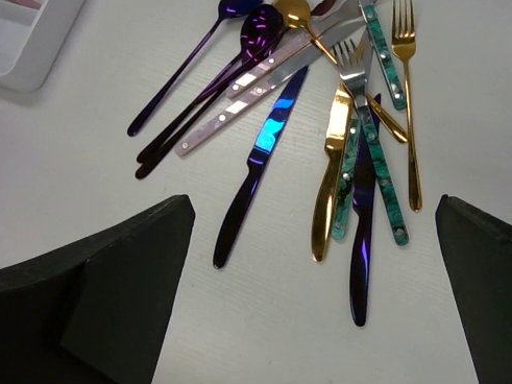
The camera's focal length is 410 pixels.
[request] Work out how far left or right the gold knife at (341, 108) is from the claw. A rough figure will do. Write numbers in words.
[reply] Right twenty-eight millimetres.
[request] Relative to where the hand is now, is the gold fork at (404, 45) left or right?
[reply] Right.
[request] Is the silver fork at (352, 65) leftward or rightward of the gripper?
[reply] Right.
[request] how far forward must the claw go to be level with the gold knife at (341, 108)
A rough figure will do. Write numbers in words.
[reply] Two hundred eleven millimetres.
